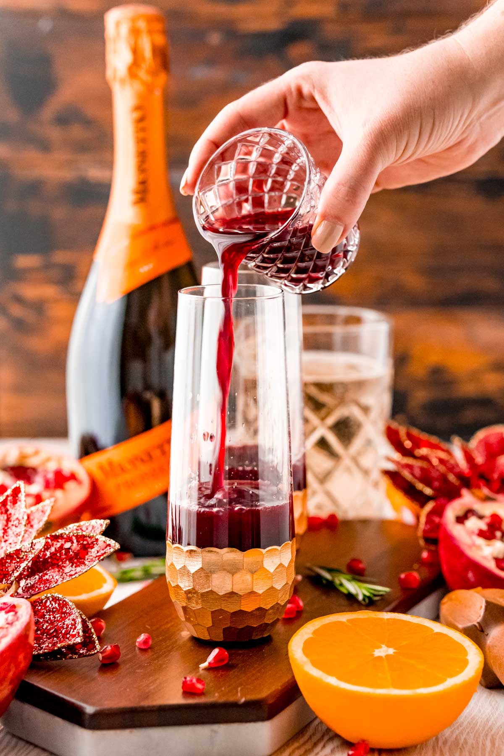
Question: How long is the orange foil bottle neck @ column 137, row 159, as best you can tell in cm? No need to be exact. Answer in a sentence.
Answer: End to end, the orange foil bottle neck @ column 137, row 159 spans about 16 cm.

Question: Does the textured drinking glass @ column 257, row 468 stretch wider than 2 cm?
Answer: yes

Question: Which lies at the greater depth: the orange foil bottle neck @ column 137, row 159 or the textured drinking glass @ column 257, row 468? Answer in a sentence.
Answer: Between the orange foil bottle neck @ column 137, row 159 and the textured drinking glass @ column 257, row 468, the greater distance from the camera belongs to the orange foil bottle neck.

